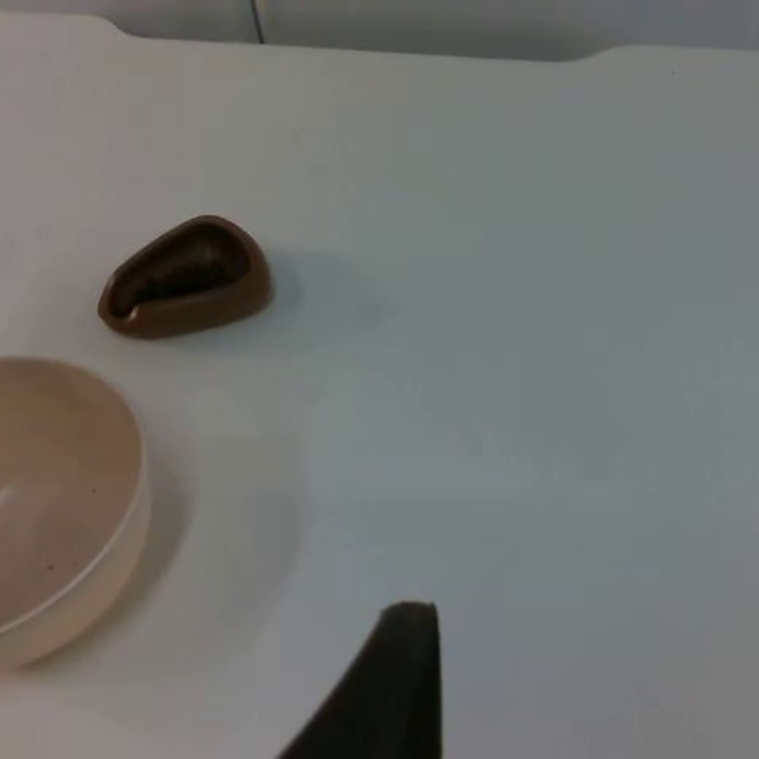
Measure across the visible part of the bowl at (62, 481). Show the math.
Actual size ≈ 12.8 cm
Edges: (63, 362), (63, 645)
Apparent size = 645 - 362 = 283 px
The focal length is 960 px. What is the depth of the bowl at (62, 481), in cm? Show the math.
Distance = focal length × actual size / apparent size = 960 × 12.8 / 283 = 43.4 cm
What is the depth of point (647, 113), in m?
0.67
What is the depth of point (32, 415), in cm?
46.1
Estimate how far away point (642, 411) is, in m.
0.49
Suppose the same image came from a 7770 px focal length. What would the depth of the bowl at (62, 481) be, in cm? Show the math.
Distance = focal length × actual size / apparent size = 7770 × 12.8 / 283 = 351.4 cm
